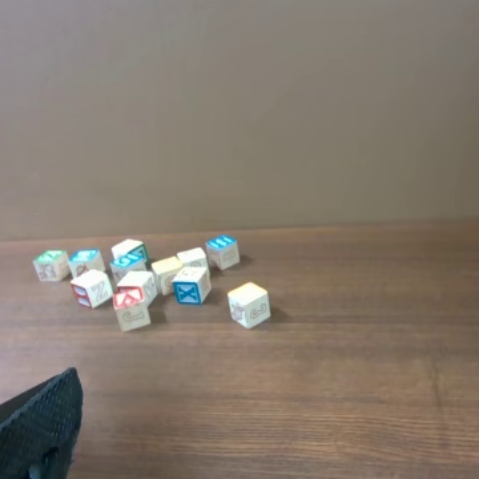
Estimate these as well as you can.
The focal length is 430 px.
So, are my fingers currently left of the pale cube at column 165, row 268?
no

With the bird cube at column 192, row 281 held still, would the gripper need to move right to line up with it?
no

